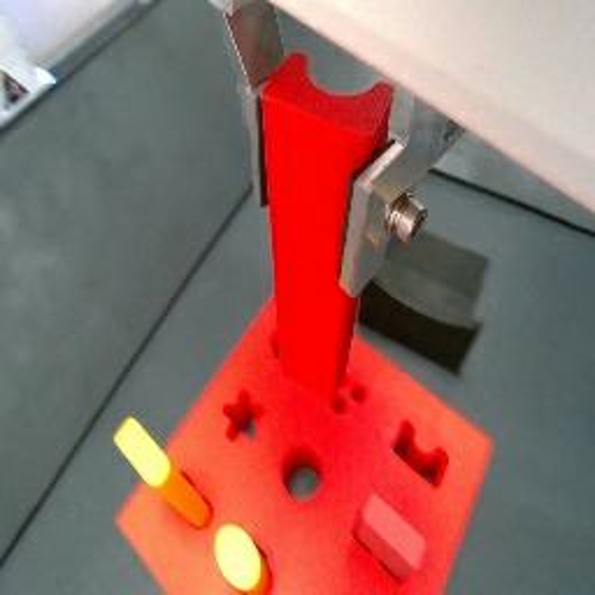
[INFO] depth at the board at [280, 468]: 31.2 cm.
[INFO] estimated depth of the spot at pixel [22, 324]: 35.5 cm.
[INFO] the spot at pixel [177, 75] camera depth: 47.4 cm.
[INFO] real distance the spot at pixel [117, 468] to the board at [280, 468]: 18.0 cm.
